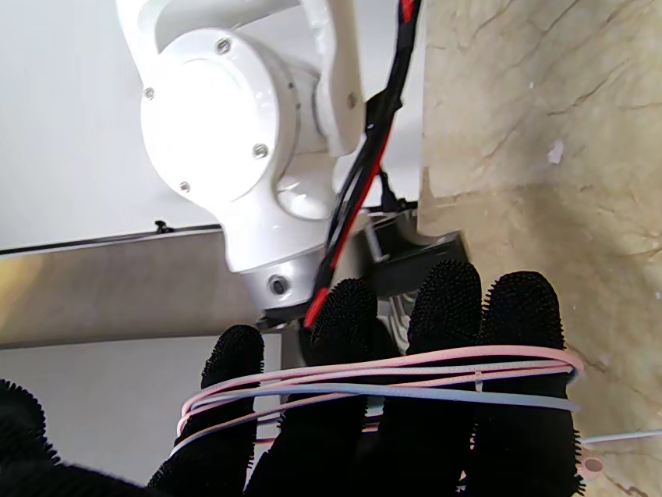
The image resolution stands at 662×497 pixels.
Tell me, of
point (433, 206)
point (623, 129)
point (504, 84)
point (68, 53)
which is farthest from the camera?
point (68, 53)

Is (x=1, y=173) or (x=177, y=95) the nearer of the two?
(x=177, y=95)

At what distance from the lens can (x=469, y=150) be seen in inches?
22.93

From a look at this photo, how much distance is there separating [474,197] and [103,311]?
0.77 metres

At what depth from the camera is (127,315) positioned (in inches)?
34.05

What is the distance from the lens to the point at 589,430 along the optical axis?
1.221 feet

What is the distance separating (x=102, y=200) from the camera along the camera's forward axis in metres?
1.69

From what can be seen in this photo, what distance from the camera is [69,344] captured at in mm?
802

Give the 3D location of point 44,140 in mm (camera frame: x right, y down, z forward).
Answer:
(-1085, -409, 1535)

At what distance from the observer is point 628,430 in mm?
324

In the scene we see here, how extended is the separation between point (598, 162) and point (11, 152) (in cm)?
190.8

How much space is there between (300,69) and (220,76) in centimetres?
3.6

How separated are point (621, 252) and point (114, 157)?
5.501ft

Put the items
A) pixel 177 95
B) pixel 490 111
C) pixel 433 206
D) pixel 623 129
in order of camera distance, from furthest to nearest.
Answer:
pixel 433 206 > pixel 490 111 > pixel 623 129 > pixel 177 95

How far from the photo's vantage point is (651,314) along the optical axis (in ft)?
0.96

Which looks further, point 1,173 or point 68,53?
point 1,173

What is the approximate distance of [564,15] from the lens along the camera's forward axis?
1.170 feet

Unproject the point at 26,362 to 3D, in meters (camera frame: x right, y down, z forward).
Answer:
(-0.598, 0.223, 0.765)

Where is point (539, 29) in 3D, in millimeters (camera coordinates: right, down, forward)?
(177, -186, 395)

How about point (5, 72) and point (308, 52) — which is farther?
point (5, 72)

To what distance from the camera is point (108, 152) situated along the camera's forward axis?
1578mm

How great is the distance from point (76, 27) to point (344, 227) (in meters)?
1.55

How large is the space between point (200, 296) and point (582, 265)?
2.417 ft
